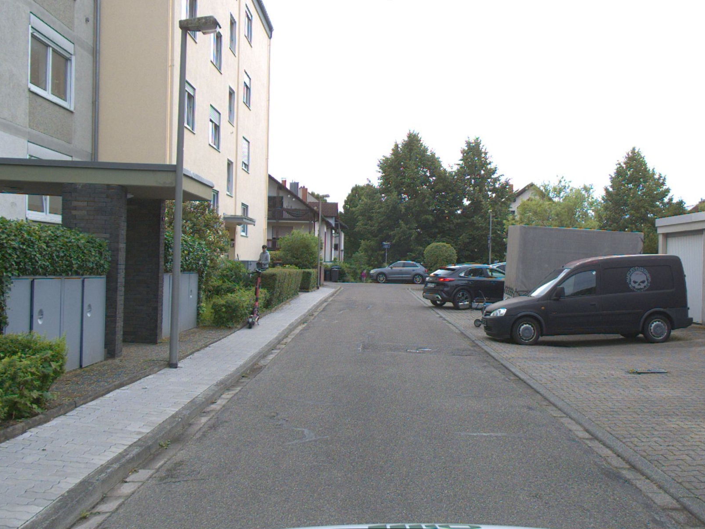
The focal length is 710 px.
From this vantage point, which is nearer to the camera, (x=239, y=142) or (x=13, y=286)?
(x=13, y=286)

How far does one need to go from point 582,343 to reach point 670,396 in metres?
6.94

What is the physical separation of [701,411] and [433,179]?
162 ft

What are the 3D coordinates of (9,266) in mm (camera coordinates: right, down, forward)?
(-3269, 15, 6952)

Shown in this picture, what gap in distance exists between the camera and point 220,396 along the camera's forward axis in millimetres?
8263

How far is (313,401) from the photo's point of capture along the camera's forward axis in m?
7.78

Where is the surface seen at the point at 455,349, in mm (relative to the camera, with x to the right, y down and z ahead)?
(1831, 1451, 12611)

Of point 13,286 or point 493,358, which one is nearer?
point 13,286

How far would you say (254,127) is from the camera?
34.0 meters

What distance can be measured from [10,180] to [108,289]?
1939 mm

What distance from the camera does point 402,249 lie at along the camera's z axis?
56.6 m

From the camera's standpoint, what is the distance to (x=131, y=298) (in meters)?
11.8

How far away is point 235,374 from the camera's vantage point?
952 cm

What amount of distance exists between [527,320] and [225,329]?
6.10m

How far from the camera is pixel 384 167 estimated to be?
184 feet

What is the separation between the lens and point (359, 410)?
7174 millimetres

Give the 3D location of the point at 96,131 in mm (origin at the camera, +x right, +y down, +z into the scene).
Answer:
(-7007, -3484, 19836)

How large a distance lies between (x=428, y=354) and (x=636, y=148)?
162 feet

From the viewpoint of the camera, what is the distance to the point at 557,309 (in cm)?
1429

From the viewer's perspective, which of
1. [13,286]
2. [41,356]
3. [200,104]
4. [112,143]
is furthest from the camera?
[200,104]

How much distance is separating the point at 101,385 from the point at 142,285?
13.1 feet

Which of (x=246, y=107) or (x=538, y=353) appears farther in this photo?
(x=246, y=107)

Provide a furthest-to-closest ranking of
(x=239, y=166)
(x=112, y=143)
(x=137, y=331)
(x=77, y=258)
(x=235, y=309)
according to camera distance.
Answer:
(x=239, y=166) > (x=112, y=143) > (x=235, y=309) > (x=137, y=331) > (x=77, y=258)
